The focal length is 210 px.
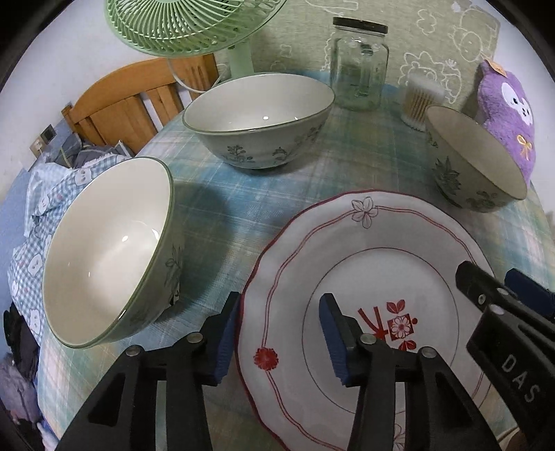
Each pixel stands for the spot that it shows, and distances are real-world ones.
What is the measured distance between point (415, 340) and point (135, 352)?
15.3cm

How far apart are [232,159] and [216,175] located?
0.05 meters

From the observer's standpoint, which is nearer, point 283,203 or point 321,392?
point 321,392

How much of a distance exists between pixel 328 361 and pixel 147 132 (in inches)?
30.90

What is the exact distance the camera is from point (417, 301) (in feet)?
0.39

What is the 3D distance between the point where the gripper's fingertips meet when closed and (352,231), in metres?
0.06

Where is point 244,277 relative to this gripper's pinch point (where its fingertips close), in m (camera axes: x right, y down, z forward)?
(-0.024, -0.010, 0.014)

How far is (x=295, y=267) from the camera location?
121 mm

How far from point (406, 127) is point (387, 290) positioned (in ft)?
0.78

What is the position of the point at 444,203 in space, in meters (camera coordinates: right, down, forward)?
(0.164, -0.038, 0.163)

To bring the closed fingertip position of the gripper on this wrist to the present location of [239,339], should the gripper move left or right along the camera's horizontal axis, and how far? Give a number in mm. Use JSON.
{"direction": "left", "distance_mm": 19}

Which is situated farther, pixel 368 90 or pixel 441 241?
pixel 368 90

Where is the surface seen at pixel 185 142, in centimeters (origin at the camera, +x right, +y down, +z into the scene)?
(-12.2, -12.8, 23.5)

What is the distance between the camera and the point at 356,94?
22.0 centimetres

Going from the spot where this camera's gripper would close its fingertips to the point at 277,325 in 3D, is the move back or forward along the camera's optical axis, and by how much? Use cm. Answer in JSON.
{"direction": "back", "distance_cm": 2.4}

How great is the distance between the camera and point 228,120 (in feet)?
0.59

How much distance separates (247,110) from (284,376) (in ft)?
0.73

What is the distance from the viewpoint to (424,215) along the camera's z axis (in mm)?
124

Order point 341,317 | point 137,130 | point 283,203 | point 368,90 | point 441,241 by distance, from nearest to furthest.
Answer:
point 341,317, point 441,241, point 283,203, point 368,90, point 137,130

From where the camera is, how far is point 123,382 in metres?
0.05

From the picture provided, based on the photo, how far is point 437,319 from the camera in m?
0.11

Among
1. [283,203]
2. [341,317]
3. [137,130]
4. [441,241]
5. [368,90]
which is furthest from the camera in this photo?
[137,130]

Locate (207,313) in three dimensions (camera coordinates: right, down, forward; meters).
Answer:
(-0.049, 0.049, 0.134)

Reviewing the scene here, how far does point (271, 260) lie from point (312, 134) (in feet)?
0.32

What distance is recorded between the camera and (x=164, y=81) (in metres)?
0.36

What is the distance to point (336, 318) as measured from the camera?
91mm

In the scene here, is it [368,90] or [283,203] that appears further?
[368,90]
